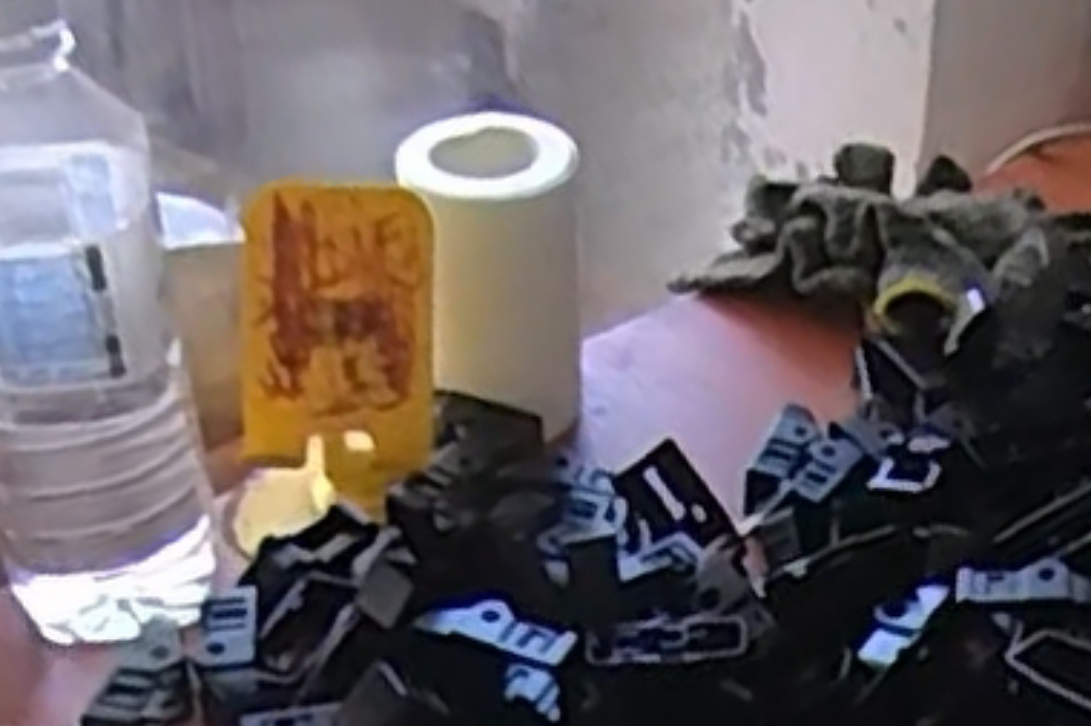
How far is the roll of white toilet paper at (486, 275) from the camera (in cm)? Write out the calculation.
Edge pixels: (542, 119), (546, 439)
Physical size ≈ 11.7 cm
Size in pixels = √((546 − 542)² + (439 − 119)²) = 320 px
Focal length ≈ 1780 px
Distance = focal length × physical size / size in pixels = 1780 × 11.7 / 320 = 65.1 cm
